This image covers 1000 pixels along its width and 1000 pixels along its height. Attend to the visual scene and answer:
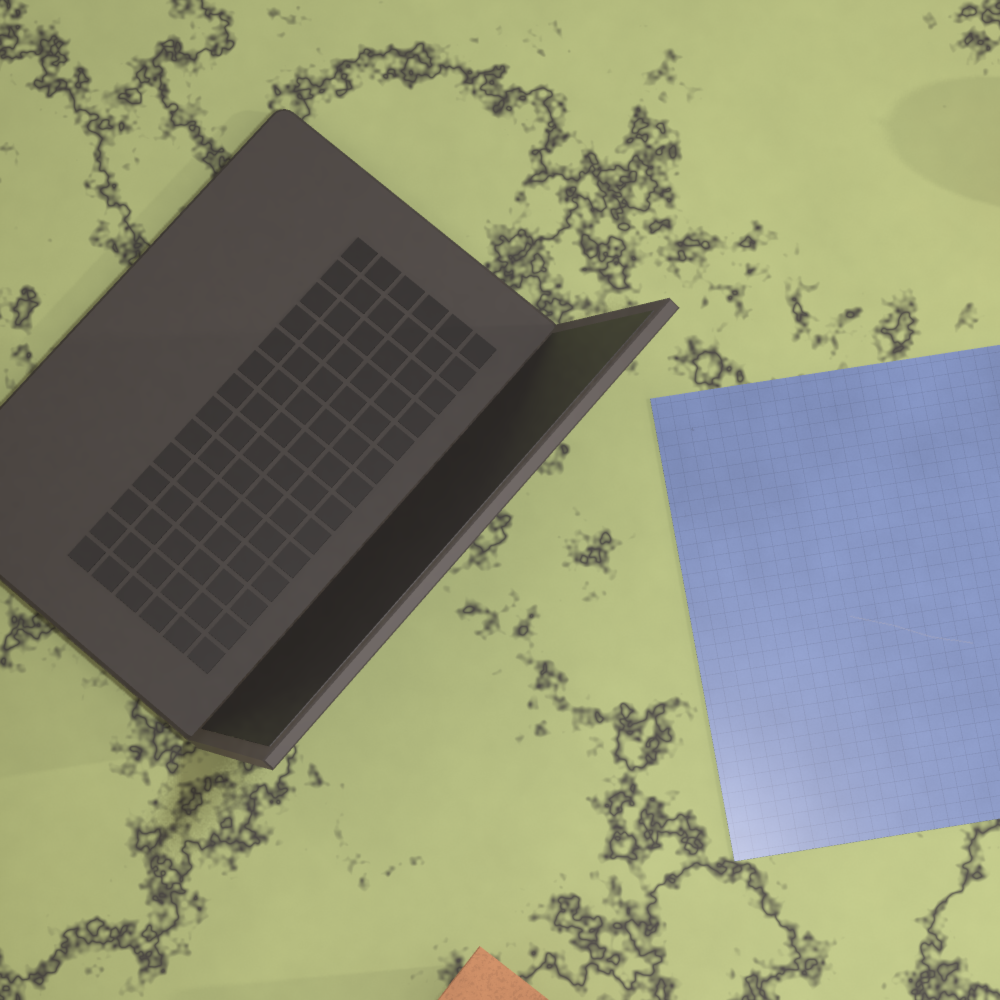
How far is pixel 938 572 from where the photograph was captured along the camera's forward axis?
1.925 m

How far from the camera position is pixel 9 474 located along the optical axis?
1.926 metres

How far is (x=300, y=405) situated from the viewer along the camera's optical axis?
193.8cm

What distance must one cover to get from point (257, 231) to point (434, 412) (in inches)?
6.24

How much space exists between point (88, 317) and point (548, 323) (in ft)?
0.915

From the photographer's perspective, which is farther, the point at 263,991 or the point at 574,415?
the point at 263,991

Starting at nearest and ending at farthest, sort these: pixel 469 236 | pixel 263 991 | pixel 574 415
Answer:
pixel 574 415, pixel 263 991, pixel 469 236

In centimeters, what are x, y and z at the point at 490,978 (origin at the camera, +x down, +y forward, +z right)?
(26.6, 178.7, -0.5)

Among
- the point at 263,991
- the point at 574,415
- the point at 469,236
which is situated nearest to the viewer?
the point at 574,415

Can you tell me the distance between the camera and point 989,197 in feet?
6.526

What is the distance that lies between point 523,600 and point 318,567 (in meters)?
0.124

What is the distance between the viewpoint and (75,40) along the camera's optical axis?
201.3cm

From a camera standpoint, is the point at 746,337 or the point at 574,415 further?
the point at 746,337

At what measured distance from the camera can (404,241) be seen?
196.7cm

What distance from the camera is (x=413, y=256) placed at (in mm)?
1964

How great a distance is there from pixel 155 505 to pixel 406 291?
20.1cm

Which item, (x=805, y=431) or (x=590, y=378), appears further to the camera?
(x=805, y=431)

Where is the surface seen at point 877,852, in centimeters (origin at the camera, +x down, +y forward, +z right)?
(20.6, 188.2, 22.1)

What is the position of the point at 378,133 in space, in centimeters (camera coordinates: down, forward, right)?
(-22.7, 199.8, -7.5)

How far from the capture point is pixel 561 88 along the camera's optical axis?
2.006 meters

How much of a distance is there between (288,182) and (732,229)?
0.901 feet

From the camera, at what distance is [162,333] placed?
6.398ft

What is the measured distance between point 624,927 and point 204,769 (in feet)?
0.862
